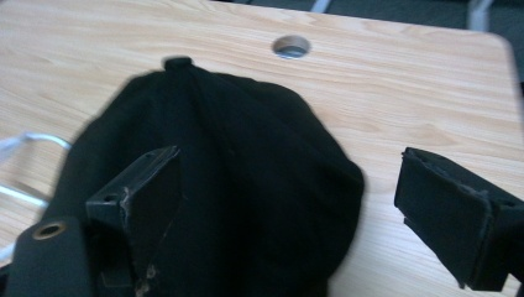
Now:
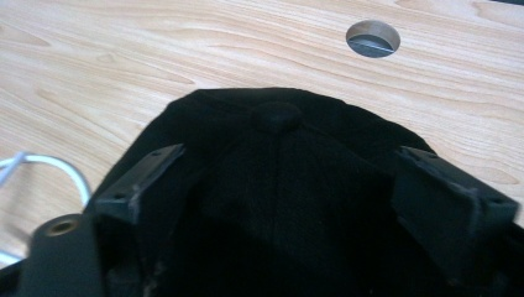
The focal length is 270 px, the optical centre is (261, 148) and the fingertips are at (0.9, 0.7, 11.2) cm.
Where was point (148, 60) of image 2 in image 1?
[126, 68]
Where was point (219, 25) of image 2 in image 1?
[180, 43]
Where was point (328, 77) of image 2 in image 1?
[256, 73]
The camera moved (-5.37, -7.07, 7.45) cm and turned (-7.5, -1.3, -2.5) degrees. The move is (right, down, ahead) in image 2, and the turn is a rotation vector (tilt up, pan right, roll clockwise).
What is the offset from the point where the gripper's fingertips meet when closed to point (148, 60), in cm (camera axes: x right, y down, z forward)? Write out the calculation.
In image 1: (126, 68)
Lens distortion: small
Corrected for the turn = (126, 68) rotated by (7.5, 1.3, 2.5) degrees = (132, 23)
Parallax in y = 23 - 60 = -37 px
Pixels from centre = 23 - 148 = -125 px
Depth = (focal length × move down - pixels from centre × move ahead) / parallax = (270 × (-7.07) - (-125) × 7.45) / (-37) = (-1908.9 - (-931.25)) / (-37) = -977.65 / (-37) = 26.4 cm
Right of the camera = (x - centre x) × depth / focal length = (148 - 261) × 26.4 / 270 = -11.0 cm
Down from the camera = (y - centre y) × depth / focal length = (60 - 148) × 26.4 / 270 = -8.6 cm
Offset = (right, down, depth) - fingertips = (-11.0, -8.6, 26.4) - (0.9, 0.7, 11.2) = (-11.9, -9.3, 15.2) cm
Would closing now pinch that exact spot? no
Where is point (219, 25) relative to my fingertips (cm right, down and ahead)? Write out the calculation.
In image 1: (180, 43)
Lens distortion: small
Corrected for the turn = (180, 43) rotated by (7.5, 1.3, 2.5) degrees = (187, -3)
Parallax in x = 187 - 219 = -32 px
Pixels from centre = 187 - 261 = -74 px
Depth = (focal length × move right - pixels from centre × move ahead) / parallax = (270 × (-5.37) - (-74) × 7.45) / (-32) = (-1449.9 - (-551.3)) / (-32) = -898.6 / (-32) = 28.1 cm
Right of the camera = (x - centre x) × depth / focal length = (219 - 261) × 28.1 / 270 = -4.4 cm
Down from the camera = (y - centre y) × depth / focal length = (25 - 148) × 28.1 / 270 = -12.8 cm
Offset = (right, down, depth) - fingertips = (-4.4, -12.8, 28.1) - (0.9, 0.7, 11.2) = (-5.3, -13.5, 16.9) cm
Would closing now pinch that exact spot? no
